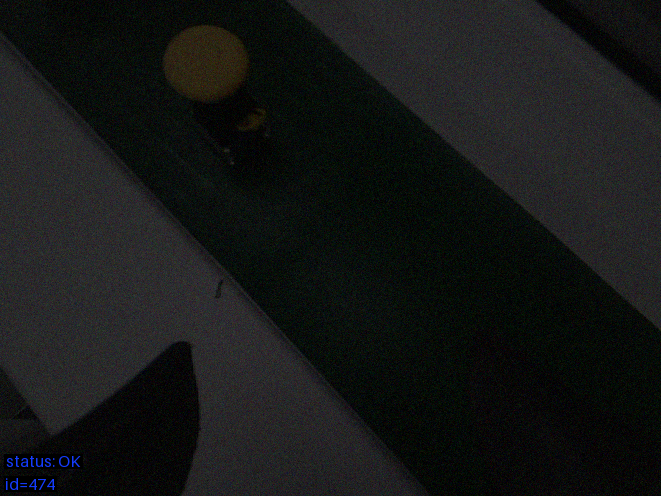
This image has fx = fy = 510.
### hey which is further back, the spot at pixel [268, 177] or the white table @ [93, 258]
the white table @ [93, 258]

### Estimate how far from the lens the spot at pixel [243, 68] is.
23.2 centimetres

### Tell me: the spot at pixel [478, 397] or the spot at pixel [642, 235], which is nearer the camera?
the spot at pixel [478, 397]

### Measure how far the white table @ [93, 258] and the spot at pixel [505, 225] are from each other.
26.3 centimetres

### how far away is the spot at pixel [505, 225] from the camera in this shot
28.5 centimetres

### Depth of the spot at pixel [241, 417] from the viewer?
31.9 centimetres

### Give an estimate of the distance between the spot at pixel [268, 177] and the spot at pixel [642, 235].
26.4 centimetres

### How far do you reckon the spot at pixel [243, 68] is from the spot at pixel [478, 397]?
18.0 centimetres

